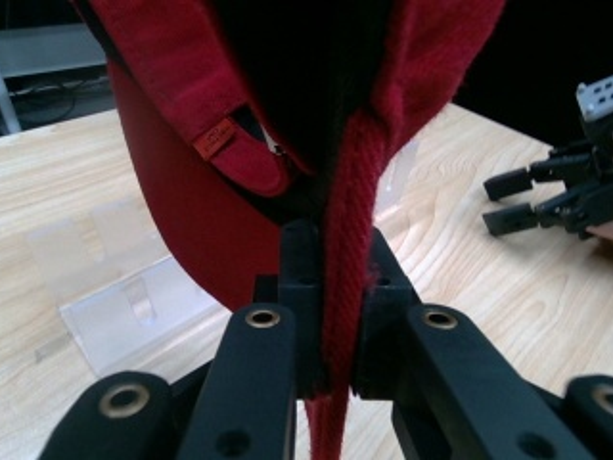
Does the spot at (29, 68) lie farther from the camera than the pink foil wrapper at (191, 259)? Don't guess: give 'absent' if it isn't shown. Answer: absent
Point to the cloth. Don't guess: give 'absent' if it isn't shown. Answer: (347, 278)
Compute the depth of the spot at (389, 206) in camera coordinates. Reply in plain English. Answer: It's 400 mm away.
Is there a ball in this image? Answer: No.
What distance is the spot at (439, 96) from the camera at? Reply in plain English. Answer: Maybe 73 mm.
